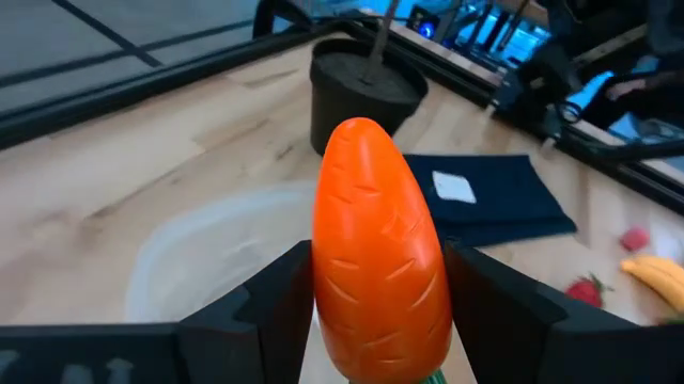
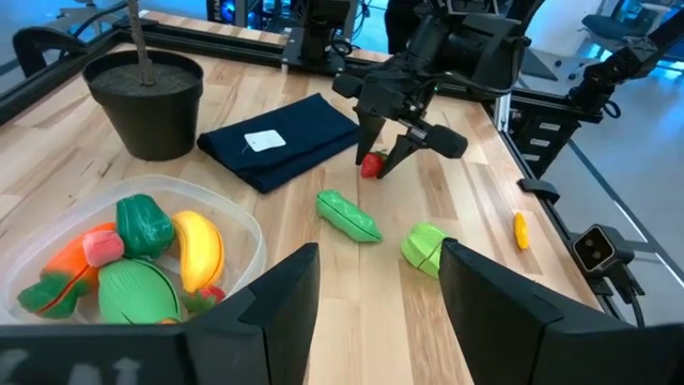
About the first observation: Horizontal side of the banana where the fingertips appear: left
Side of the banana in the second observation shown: left.
